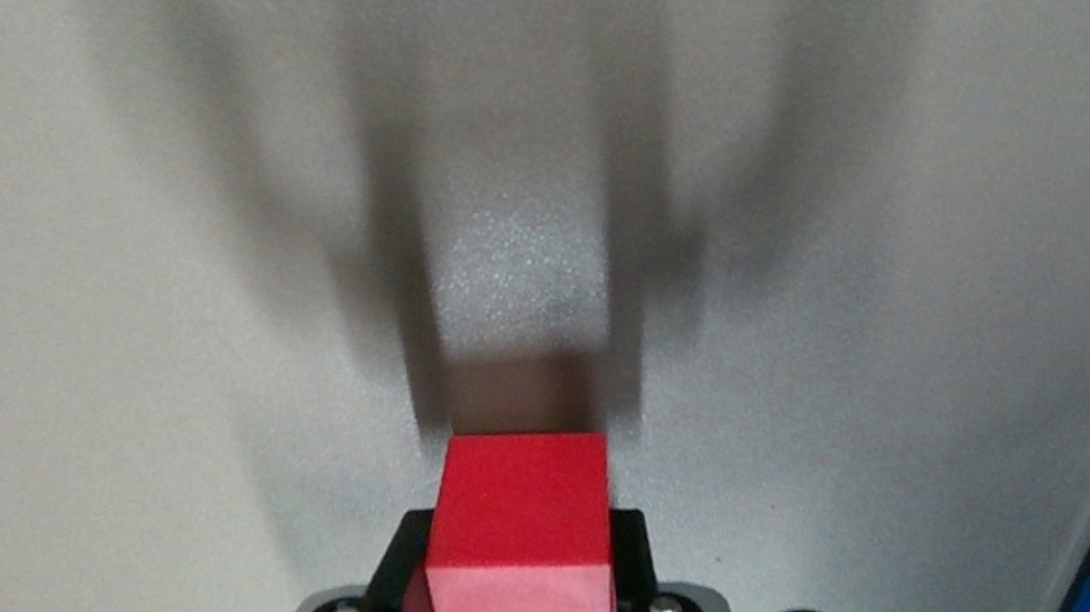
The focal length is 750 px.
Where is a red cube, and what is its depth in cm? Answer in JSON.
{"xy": [519, 551], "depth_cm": 13.9}
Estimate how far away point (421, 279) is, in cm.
15.1
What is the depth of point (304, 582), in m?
0.19
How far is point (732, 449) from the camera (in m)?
0.18
